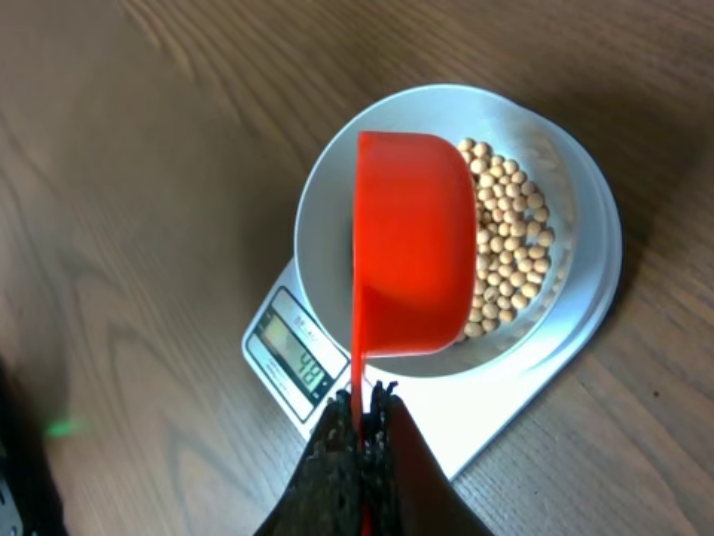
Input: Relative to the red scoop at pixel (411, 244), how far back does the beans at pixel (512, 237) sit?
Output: about 0.111m
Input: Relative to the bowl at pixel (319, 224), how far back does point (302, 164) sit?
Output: about 0.103m
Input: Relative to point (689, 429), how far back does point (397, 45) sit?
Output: about 0.092m
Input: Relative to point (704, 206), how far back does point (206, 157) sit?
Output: about 0.163m
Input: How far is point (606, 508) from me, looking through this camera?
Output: about 0.225m
